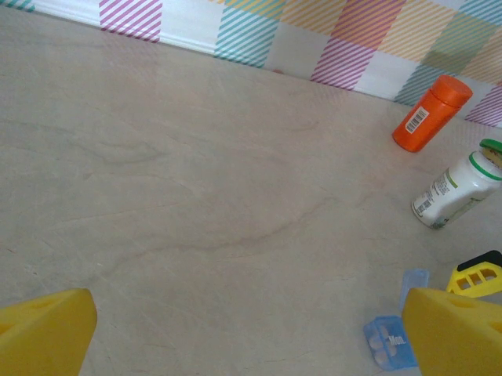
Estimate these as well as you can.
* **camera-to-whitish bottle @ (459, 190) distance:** 339 mm
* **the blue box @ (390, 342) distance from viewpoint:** 250 mm
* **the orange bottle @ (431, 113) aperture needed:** 49 mm
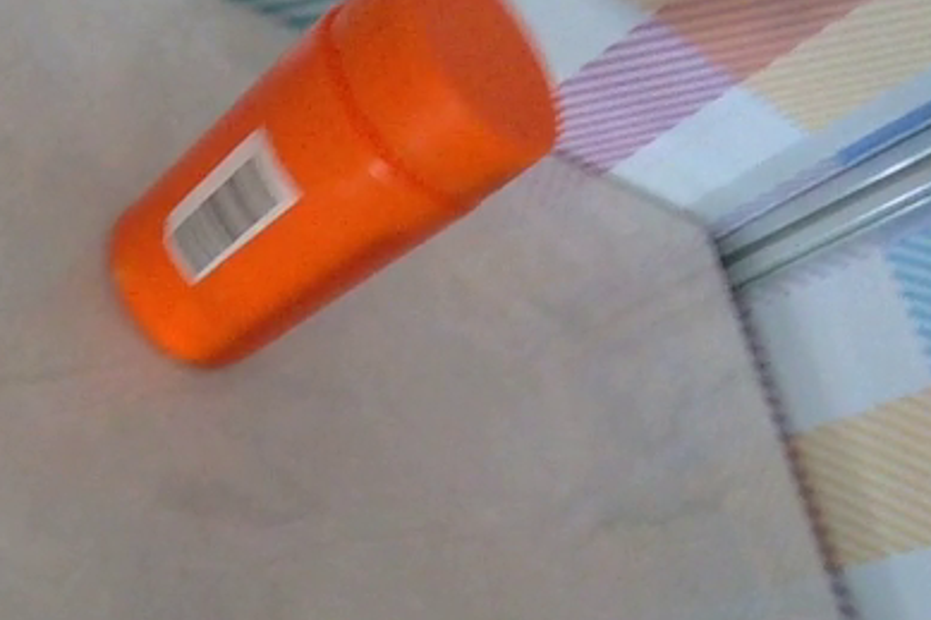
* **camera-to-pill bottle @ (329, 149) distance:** 191 mm
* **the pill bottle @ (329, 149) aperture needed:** 48 mm
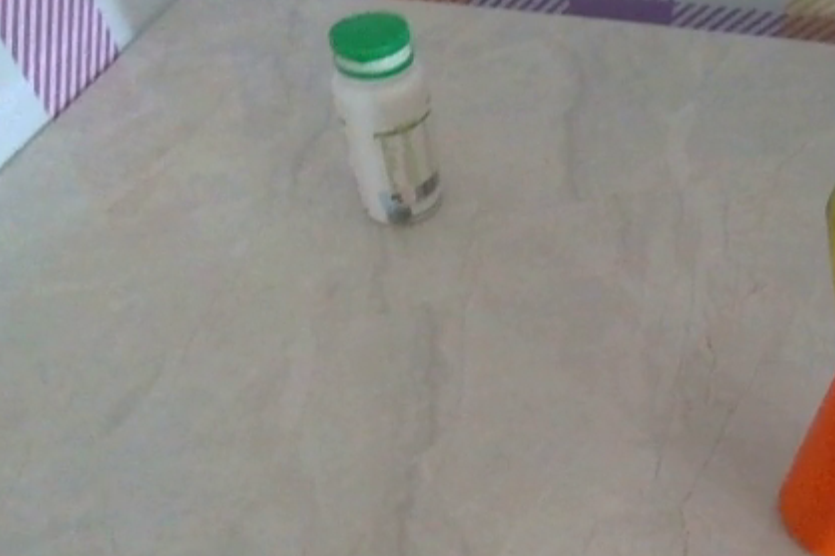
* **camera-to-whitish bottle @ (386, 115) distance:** 399 mm
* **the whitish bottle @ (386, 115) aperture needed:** 46 mm
